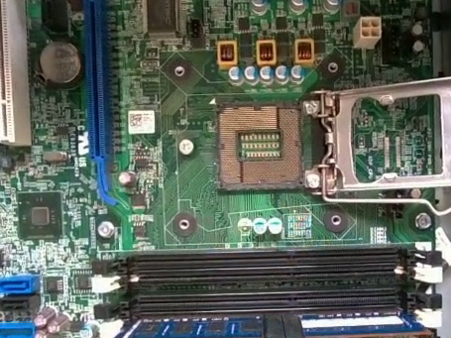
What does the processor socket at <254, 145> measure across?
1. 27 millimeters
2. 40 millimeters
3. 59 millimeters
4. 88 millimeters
2

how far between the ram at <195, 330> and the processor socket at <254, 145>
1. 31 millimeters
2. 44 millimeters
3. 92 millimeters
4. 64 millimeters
3

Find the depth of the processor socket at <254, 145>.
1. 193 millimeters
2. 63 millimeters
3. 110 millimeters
1

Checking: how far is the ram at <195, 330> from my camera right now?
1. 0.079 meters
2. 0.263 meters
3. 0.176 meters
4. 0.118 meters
3

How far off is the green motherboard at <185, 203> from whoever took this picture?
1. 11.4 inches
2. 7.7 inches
2

